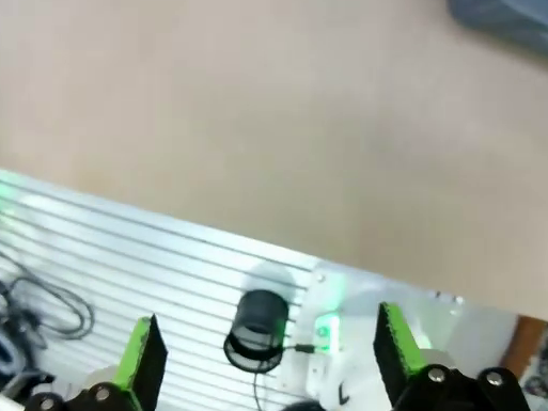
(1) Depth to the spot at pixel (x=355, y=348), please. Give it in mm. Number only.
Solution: 449
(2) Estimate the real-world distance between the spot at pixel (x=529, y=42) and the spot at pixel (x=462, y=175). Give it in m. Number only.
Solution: 0.150
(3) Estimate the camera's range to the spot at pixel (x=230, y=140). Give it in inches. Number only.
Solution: 14.2
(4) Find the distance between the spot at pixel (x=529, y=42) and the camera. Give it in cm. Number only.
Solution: 28.2
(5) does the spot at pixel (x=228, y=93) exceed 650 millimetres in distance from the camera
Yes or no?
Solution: No.
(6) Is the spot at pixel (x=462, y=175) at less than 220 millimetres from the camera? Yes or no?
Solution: No.
